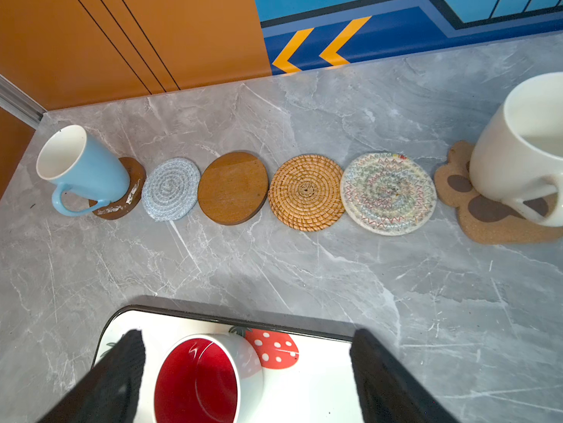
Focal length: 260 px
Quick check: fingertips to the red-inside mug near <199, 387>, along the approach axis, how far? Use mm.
Something like 103 millimeters.
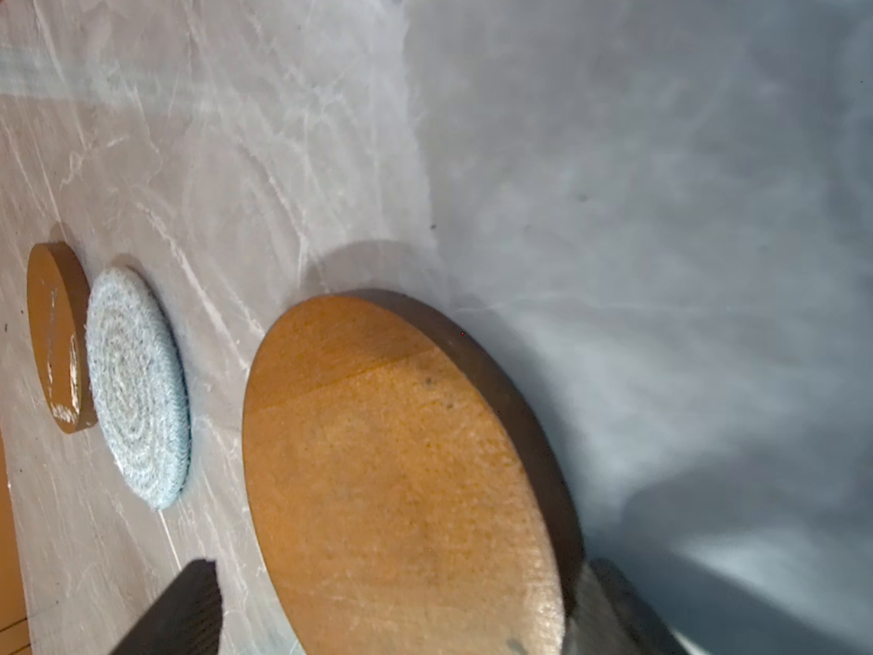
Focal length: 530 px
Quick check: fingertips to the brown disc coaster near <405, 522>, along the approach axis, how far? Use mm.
Something like 23 millimeters.
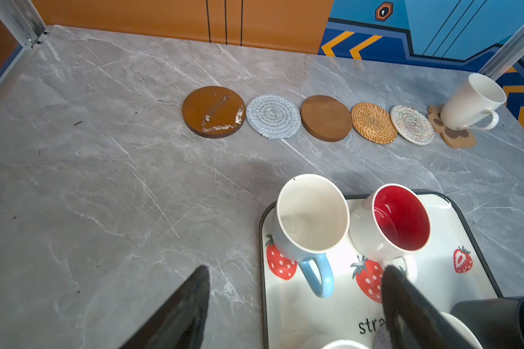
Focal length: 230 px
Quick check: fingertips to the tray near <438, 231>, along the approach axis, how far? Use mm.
Something like 227 millimeters.
